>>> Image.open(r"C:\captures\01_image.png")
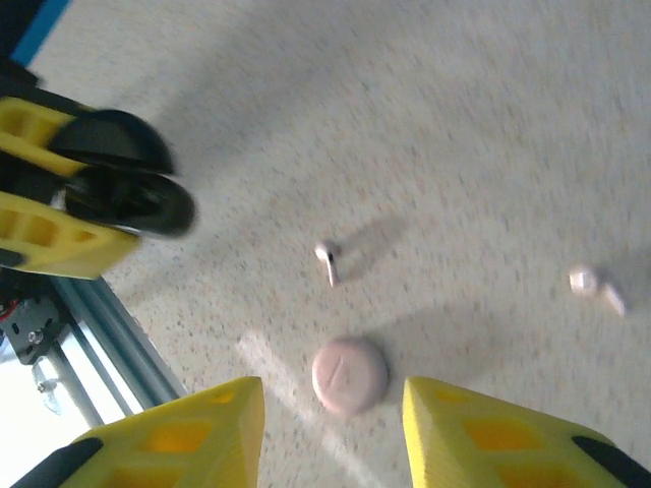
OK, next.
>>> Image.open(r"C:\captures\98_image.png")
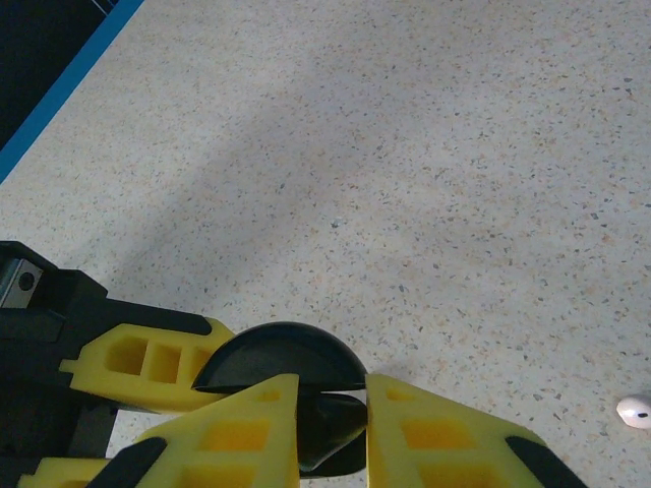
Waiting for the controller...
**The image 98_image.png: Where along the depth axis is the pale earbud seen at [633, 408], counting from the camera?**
It's 18.8 centimeters away.

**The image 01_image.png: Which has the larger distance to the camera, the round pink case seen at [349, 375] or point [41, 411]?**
point [41, 411]

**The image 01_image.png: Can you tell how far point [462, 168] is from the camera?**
It's roughly 26.7 centimeters from the lens.

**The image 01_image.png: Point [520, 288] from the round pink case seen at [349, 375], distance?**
They're about 11.6 centimeters apart.

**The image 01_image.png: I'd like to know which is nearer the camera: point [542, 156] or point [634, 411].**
Point [634, 411], by the look of it.

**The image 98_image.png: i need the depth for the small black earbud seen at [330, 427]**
The depth is 8.6 centimeters.

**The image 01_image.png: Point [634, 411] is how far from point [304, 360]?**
Close to 19.4 centimeters.

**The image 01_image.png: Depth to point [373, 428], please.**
It's about 25.6 centimeters away.

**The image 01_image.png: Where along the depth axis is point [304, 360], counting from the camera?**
Approximately 28.4 centimeters.

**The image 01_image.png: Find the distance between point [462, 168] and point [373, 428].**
I get 18.1 centimeters.

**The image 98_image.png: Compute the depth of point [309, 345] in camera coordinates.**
Point [309, 345] sits about 10.1 centimeters away.

